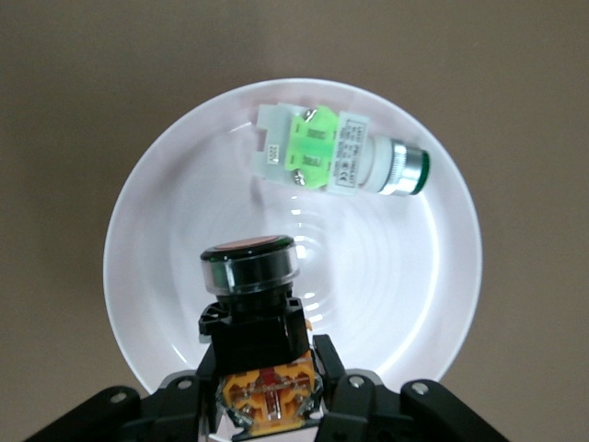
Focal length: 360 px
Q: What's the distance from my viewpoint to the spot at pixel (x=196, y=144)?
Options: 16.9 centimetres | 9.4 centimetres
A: 16.9 centimetres
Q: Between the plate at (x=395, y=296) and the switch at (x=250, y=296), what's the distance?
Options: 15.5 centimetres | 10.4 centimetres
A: 10.4 centimetres
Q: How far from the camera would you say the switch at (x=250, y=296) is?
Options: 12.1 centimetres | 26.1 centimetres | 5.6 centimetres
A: 12.1 centimetres
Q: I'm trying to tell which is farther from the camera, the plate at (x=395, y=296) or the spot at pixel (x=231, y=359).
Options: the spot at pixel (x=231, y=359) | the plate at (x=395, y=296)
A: the plate at (x=395, y=296)
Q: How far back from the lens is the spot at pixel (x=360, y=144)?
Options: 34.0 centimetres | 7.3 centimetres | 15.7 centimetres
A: 15.7 centimetres
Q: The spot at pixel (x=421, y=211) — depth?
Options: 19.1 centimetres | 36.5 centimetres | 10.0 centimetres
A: 19.1 centimetres
